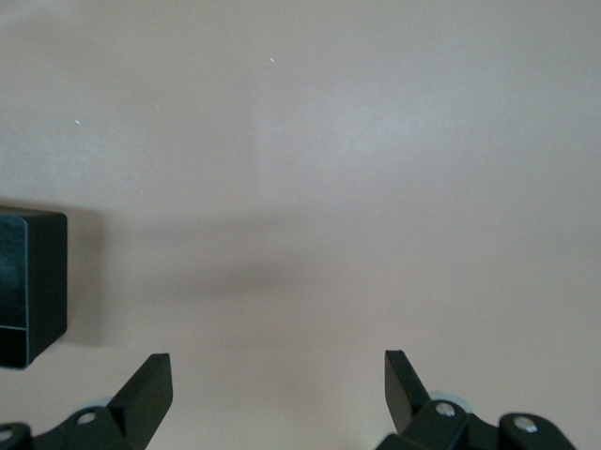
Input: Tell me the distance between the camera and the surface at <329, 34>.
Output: 55.8 cm.
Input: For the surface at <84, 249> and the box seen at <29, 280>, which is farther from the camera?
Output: The surface at <84, 249>.
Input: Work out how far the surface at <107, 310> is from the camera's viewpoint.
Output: 65.2 cm.
